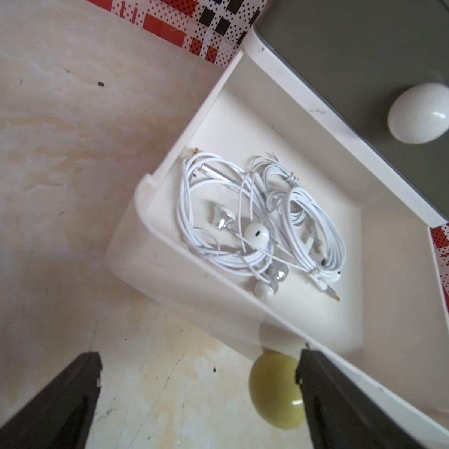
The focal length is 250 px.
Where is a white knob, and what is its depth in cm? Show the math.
Position in the image: (423, 111)
Edge pixels: (415, 86), (430, 141)
Apparent span = sqrt((430 - 415)^2 + (141 - 86)^2) = 57 px
Real span: about 2.8 cm
Depth = focal length * real span / apparent span = 250 * 2.8 / 57 = 12.3 cm
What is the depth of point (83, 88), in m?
0.259
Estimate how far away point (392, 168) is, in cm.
17.3
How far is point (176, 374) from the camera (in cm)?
19.0
